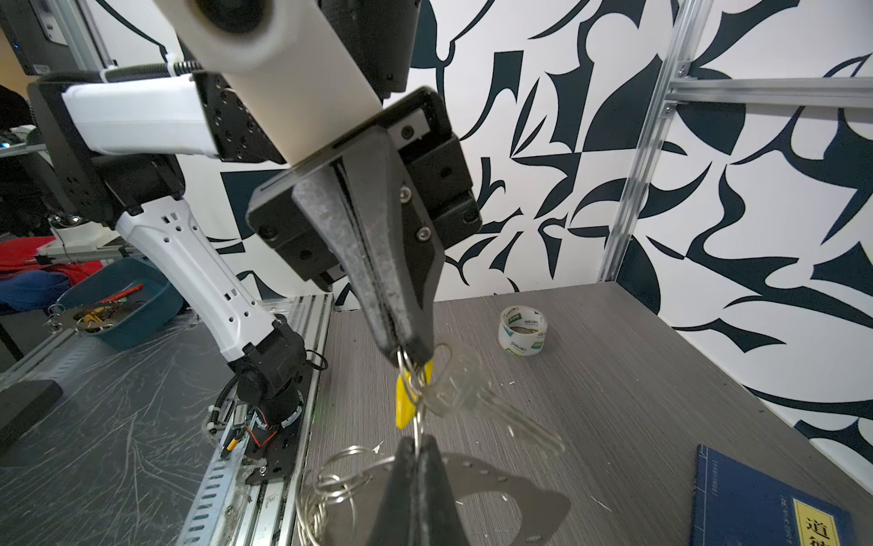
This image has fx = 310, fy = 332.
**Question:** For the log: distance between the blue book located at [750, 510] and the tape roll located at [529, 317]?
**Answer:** 14 in.

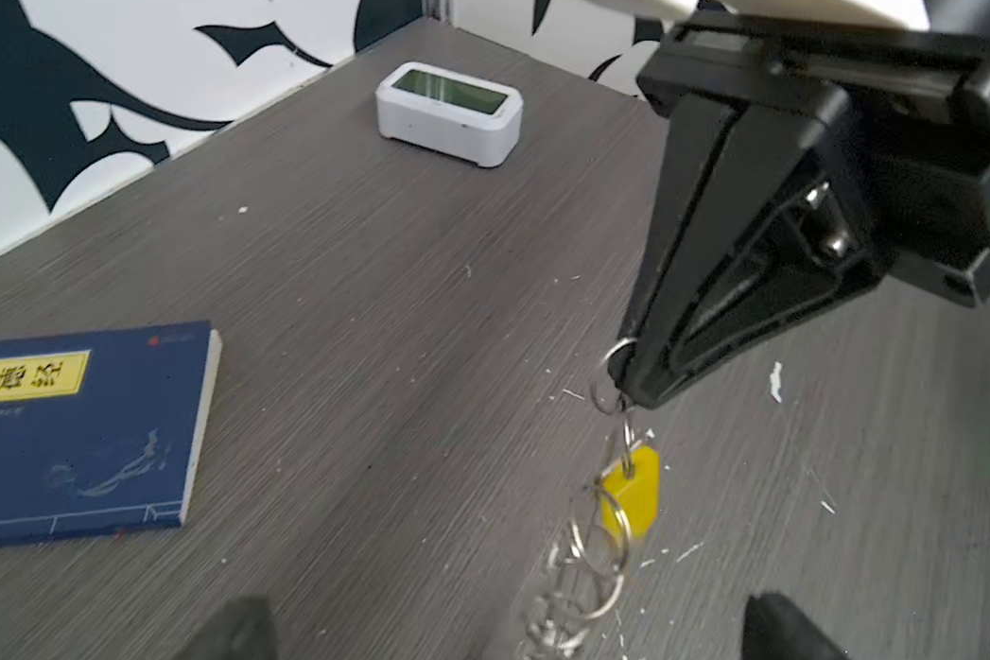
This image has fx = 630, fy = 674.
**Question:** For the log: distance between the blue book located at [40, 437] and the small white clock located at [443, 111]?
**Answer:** 16 in.

